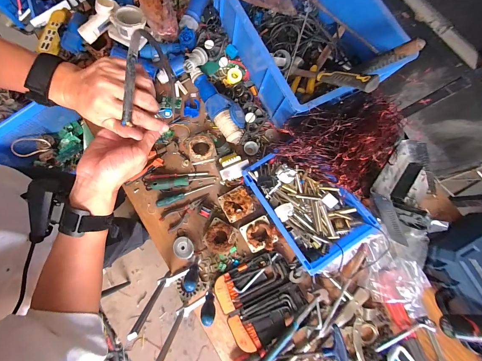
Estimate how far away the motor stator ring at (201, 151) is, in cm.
72.3
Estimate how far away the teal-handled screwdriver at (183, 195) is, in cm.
72.0
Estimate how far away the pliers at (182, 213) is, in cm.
71.3
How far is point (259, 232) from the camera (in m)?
0.646
